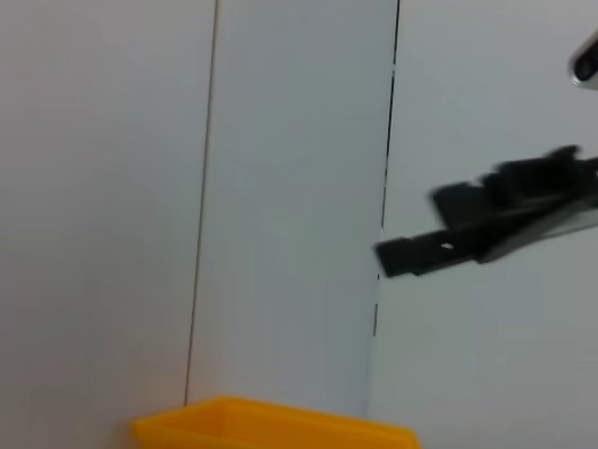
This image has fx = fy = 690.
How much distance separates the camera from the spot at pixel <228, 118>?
63.6 cm

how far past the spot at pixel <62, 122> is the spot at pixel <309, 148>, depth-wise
30.1 cm

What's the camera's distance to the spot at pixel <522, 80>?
89.3 cm

